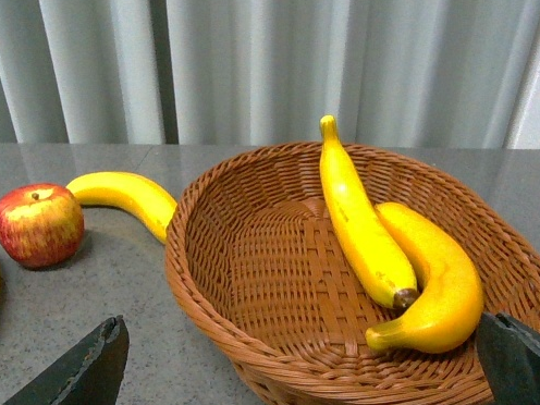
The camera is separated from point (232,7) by 24.2 in.
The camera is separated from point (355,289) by 13.3 in.
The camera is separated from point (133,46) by 24.5 in.
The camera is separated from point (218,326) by 8.7 in.
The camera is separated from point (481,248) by 13.2 in.
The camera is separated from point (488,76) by 25.9 in.
